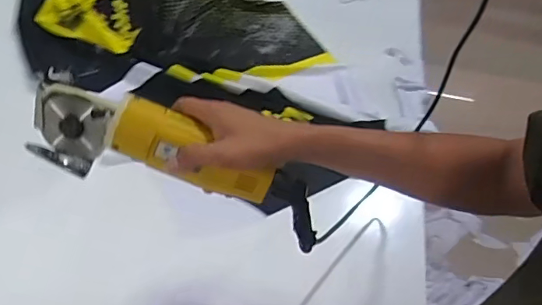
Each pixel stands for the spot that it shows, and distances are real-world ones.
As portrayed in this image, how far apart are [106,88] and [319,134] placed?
54.8 cm

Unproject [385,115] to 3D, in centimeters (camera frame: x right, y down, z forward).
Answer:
(20.1, -6.5, 87.5)

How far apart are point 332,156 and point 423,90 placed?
51.9 centimetres

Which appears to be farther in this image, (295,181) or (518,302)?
(295,181)

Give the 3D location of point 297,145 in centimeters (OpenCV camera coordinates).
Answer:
(2.5, -0.7, 48.4)

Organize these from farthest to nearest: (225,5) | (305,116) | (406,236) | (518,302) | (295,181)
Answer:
(225,5), (305,116), (406,236), (295,181), (518,302)

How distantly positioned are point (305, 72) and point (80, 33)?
0.439m

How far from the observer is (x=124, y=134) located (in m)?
0.481

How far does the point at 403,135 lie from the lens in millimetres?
521

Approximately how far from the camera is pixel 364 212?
76.2cm

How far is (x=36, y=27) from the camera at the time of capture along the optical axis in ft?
3.081

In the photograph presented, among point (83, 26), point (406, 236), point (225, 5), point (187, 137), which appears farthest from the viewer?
point (225, 5)

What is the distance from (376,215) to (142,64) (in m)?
0.488

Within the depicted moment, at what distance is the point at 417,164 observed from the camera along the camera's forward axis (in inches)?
19.83

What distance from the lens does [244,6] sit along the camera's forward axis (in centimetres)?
106.7

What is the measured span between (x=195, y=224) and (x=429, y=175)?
0.369 meters

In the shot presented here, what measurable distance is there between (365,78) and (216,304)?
1.705ft

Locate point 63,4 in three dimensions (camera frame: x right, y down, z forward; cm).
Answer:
(-42.7, -30.6, 102.0)

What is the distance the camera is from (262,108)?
86.9 cm

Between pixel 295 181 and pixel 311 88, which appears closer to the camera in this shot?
pixel 295 181

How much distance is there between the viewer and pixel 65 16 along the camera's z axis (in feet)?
3.299

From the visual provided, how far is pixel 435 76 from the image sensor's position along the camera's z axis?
232.0 cm
